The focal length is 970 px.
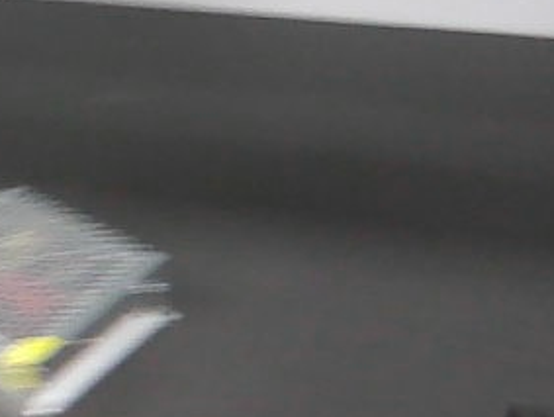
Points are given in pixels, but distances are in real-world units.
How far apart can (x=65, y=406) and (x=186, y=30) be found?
0.425m

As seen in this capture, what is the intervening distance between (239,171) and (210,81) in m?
0.126

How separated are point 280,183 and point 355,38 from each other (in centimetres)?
22.0

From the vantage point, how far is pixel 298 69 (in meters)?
0.757

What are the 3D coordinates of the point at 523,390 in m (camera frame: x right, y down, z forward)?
(0.121, 0.090, 0.490)

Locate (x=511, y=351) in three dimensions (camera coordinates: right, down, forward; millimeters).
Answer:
(120, 74, 513)

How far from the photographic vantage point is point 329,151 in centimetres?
66.3

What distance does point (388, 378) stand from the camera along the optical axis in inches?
19.36

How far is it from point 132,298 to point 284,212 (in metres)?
0.143

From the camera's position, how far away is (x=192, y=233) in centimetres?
58.2

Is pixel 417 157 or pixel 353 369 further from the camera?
pixel 417 157

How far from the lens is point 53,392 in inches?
17.91

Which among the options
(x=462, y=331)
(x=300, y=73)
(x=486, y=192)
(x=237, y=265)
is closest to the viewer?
(x=462, y=331)

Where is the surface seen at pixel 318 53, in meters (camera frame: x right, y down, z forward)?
(0.032, -0.122, 0.779)

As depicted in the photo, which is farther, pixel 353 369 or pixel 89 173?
pixel 89 173

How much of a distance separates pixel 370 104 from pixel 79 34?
0.255 metres

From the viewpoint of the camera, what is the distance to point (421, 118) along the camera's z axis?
2.307 ft

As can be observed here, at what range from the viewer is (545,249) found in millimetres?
585

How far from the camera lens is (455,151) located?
2.194 ft

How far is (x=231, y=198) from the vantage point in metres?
0.614

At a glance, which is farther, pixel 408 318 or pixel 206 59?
pixel 206 59

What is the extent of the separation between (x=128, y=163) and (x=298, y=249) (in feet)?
0.466

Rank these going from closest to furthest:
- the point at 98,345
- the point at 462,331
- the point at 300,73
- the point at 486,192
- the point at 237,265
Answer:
the point at 98,345 → the point at 462,331 → the point at 237,265 → the point at 486,192 → the point at 300,73
